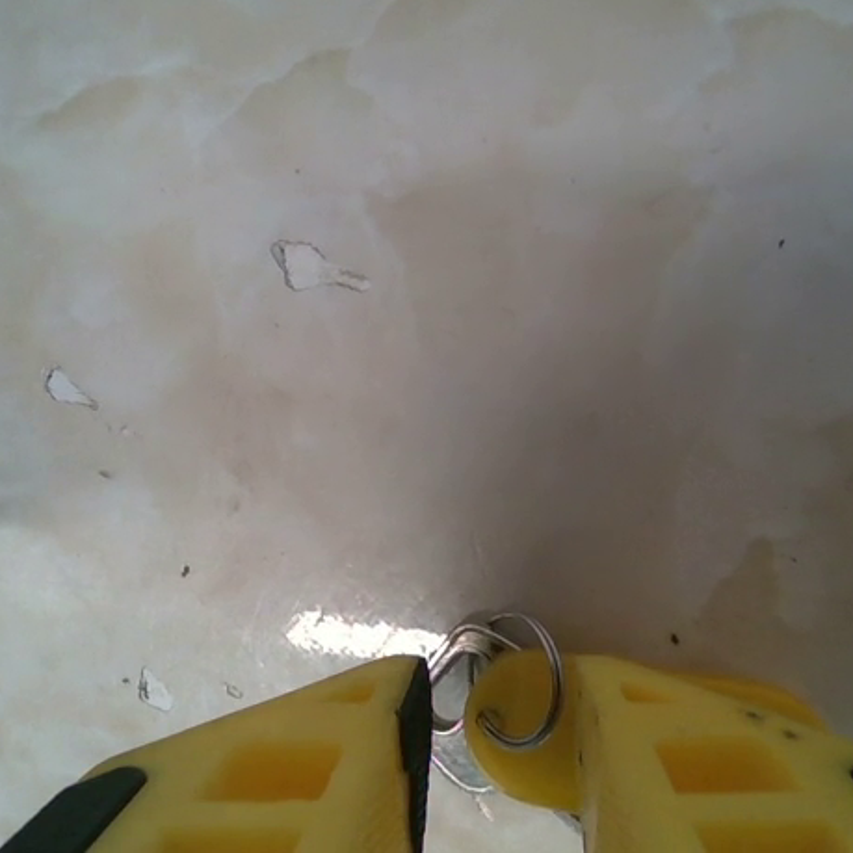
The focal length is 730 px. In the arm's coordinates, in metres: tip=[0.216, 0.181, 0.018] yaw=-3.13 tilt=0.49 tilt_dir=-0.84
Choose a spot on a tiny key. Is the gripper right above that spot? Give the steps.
Tiny key: at (523, 751)
Where the gripper would land: (518, 665)
Offset right in the image ≈ 0.002 m
Offset up in the image ≈ -0.012 m
Image right, in the arm's axes = (cos(yaw), sin(yaw)) = (cos(-3.13), sin(-3.13)) = (-1.000, -0.012)
Image up, in the arm's axes = (-sin(yaw), cos(yaw)) = (0.012, -1.000)
Move = offset right × image right + offset up × image up = 0.002 × (-1.000, -0.012) + (-0.012) × (0.012, -1.000) = (-0.002, 0.012) m
New position = tip + move = (0.216, 0.181) + (-0.002, 0.012) = (0.214, 0.193) m
Length of the move = √((-0.002)² + 0.012²) = 0.012 m
Lined up (within 0.02 m)? 0.012 < 0.02, so yes
